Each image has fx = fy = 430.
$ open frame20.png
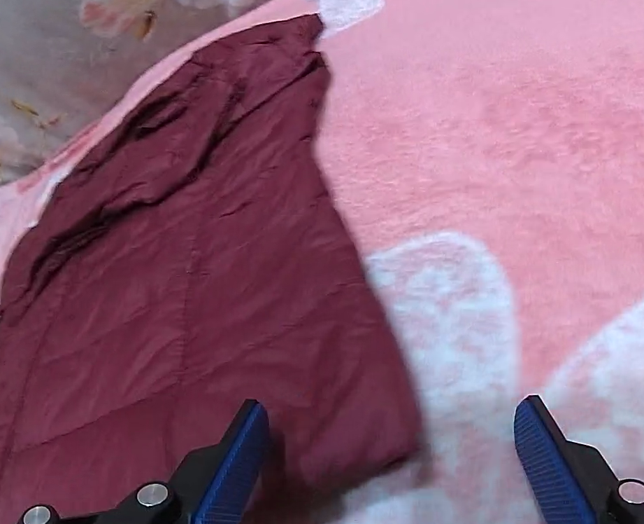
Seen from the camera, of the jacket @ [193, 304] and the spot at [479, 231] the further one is the jacket @ [193, 304].
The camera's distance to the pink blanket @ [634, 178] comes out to 13.6 cm.
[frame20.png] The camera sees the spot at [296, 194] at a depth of 21.9 cm.
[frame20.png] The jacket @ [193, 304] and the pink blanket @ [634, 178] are 20.2 cm apart.
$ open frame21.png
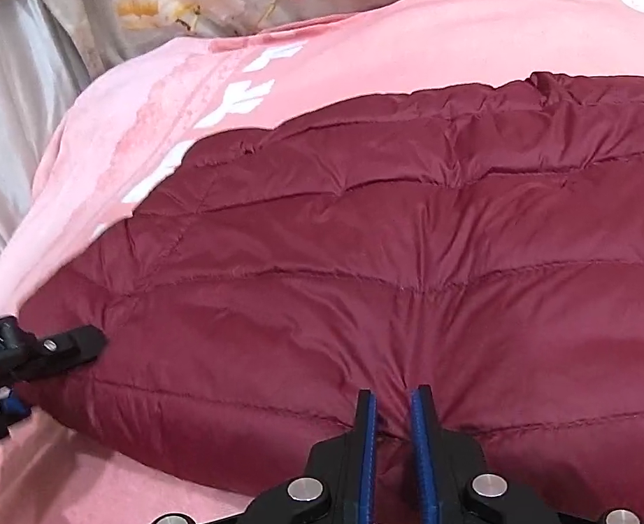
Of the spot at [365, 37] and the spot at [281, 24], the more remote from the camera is the spot at [281, 24].
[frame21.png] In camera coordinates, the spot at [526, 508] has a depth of 6.1 cm.
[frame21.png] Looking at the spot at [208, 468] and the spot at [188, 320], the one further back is the spot at [188, 320].
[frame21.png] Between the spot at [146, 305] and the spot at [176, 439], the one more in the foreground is the spot at [176, 439].
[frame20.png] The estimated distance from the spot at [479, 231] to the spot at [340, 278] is 5.7 cm.
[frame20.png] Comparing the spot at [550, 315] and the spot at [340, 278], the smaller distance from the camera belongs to the spot at [550, 315].
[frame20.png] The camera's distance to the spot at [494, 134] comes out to 19.2 cm.
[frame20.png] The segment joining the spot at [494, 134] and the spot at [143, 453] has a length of 20.6 cm.
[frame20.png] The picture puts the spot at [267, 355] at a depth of 15.3 cm.
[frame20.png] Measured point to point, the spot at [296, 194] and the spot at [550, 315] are 13.8 cm apart.
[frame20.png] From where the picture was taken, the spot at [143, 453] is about 14.1 cm away.
